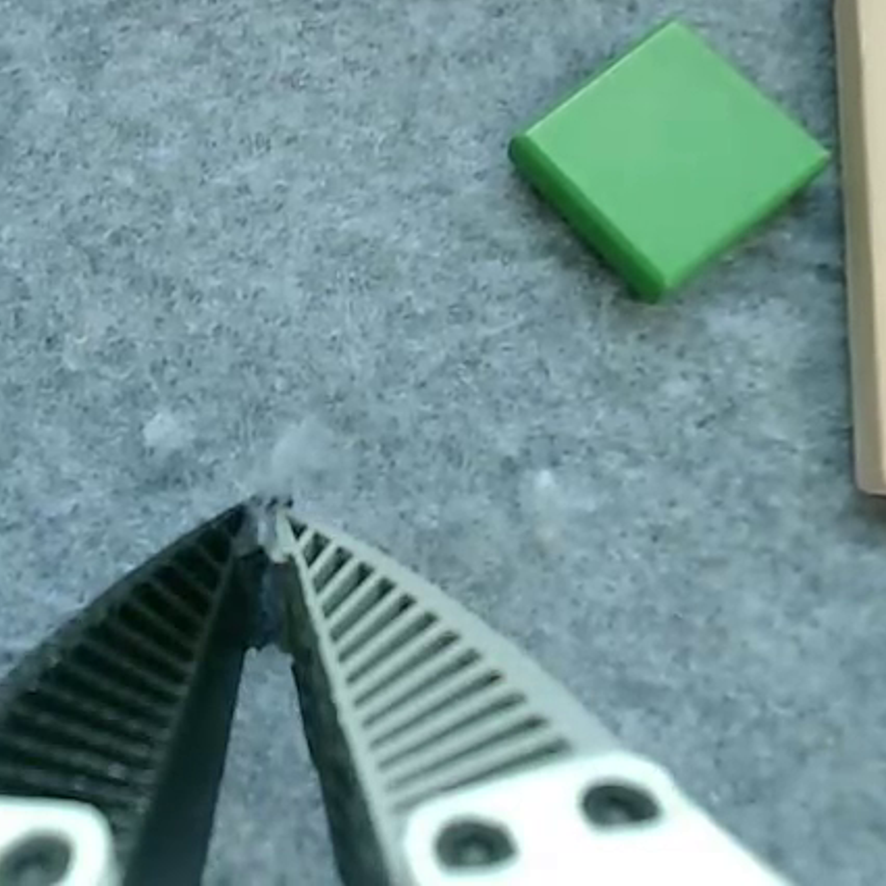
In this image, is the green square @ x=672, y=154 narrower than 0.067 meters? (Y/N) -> Y
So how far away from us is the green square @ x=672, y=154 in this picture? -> 147 millimeters
